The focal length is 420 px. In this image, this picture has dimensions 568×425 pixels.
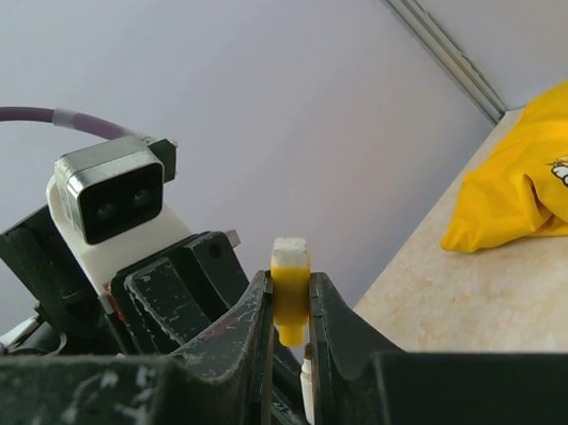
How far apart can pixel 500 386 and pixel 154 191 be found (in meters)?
0.200

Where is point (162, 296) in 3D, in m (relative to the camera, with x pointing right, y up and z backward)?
(-0.056, -0.039, -0.195)

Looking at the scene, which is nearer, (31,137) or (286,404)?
(286,404)

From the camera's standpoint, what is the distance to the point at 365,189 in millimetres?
780

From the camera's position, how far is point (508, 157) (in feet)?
1.808

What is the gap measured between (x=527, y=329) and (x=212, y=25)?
647 millimetres

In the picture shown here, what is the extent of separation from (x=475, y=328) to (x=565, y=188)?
175mm

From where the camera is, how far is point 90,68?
68.1 centimetres

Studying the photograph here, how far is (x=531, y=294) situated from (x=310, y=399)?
1.176 feet

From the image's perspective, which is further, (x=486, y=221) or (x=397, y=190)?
(x=397, y=190)

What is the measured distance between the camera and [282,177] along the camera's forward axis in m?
0.747

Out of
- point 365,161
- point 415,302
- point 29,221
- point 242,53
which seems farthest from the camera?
point 365,161

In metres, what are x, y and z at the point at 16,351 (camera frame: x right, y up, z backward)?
(-0.191, -0.100, -0.303)

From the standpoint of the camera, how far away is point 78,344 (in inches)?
11.22

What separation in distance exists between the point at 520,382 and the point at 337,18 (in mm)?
820

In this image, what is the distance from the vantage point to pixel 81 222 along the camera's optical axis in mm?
198

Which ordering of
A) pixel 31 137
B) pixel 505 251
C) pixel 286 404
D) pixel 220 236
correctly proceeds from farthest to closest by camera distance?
1. pixel 31 137
2. pixel 505 251
3. pixel 220 236
4. pixel 286 404

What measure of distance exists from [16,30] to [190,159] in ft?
1.031

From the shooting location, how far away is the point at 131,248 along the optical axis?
0.716ft

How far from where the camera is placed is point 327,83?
0.762 metres

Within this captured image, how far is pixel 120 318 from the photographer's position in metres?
0.203

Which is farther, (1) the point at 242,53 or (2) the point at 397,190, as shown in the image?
(2) the point at 397,190

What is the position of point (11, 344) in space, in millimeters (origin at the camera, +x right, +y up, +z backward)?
(-208, -101, -324)
